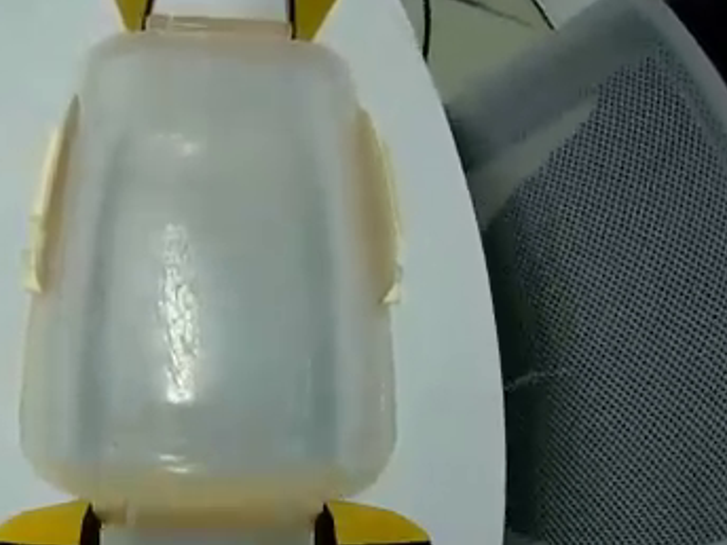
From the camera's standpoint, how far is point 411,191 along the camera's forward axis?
0.258 meters

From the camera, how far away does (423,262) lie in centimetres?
24.2

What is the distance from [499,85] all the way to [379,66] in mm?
85

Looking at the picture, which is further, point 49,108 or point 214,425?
point 49,108

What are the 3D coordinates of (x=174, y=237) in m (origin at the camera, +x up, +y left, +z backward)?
(0.015, 0.075, -0.167)

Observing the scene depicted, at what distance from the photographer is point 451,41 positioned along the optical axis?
159.8cm

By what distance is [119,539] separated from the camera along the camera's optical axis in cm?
14.1

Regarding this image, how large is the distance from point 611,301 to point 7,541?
28.6 cm

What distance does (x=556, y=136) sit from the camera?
0.259 m

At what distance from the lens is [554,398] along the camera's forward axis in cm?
25.7

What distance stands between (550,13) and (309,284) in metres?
2.582

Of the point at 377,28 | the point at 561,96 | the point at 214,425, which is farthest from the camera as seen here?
the point at 377,28

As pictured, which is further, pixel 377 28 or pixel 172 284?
pixel 377 28

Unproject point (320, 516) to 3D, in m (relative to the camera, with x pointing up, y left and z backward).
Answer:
(-0.062, 0.008, -0.102)

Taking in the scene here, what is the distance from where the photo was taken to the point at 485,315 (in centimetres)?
24.5

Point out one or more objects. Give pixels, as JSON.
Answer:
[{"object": "clear plastic container", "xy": [206, 260]}, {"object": "grey mesh chair", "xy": [632, 313]}]

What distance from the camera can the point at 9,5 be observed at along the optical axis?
0.214 meters

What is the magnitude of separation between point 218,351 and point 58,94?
0.612 ft
